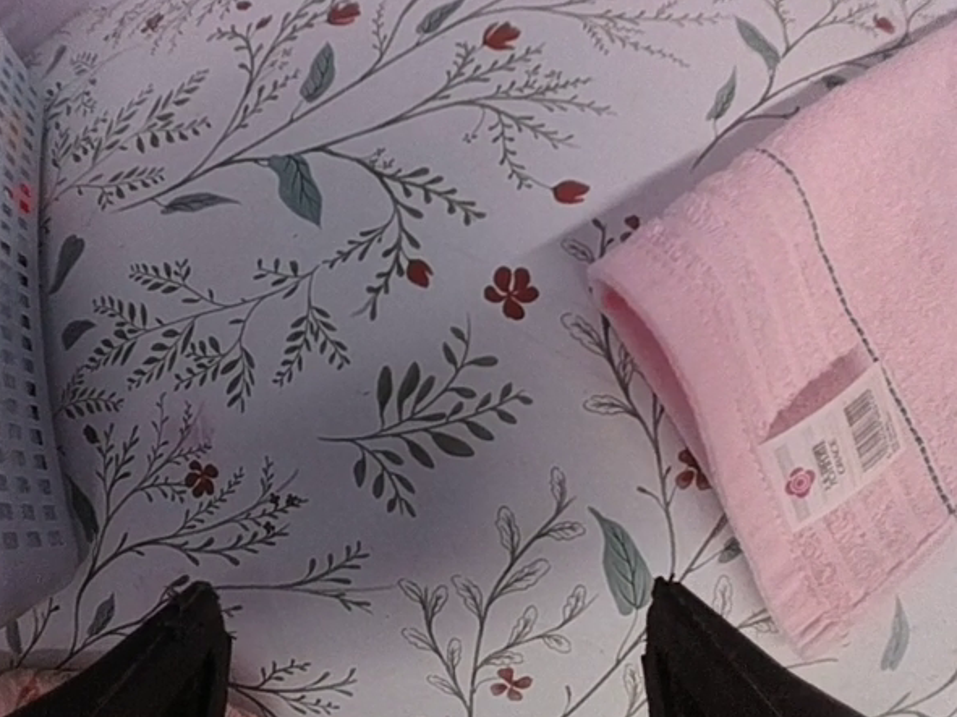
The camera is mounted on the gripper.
Input: Nudging the pink towel located at 789,293 so it sits nearer the image's vertical centre line means moving it which way, right or left?
[A] left [B] right
Output: [A] left
Input: Would you be wrong to say the pink towel located at 789,293 is in neither the centre nor the right of the picture?
[A] no [B] yes
Output: [B] yes
